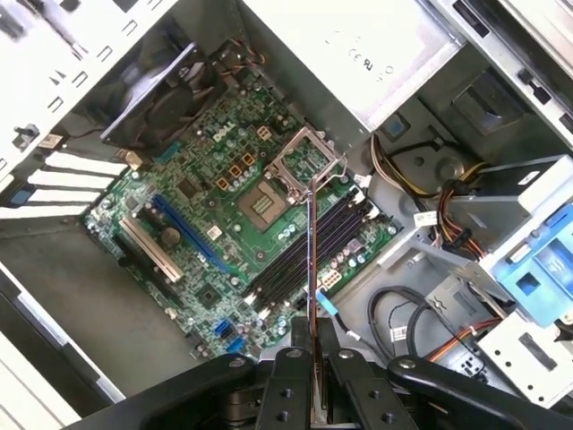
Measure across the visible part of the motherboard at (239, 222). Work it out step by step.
Physical size ≈ 24.6 cm
Edges: (152, 296), (331, 146)
Size in pixels = √((331 - 152)² + (296 - 146)²) = 234 px
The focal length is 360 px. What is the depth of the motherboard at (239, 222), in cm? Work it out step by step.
Distance = focal length × physical size / size in pixels = 360 × 24.6 / 234 = 37.8 cm
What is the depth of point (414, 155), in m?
0.369
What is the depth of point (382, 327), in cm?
38.0
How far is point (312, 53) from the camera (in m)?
0.222
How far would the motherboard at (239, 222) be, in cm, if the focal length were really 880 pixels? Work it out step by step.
Distance = focal length × physical size / size in pixels = 880 × 24.6 / 234 = 92.5 cm
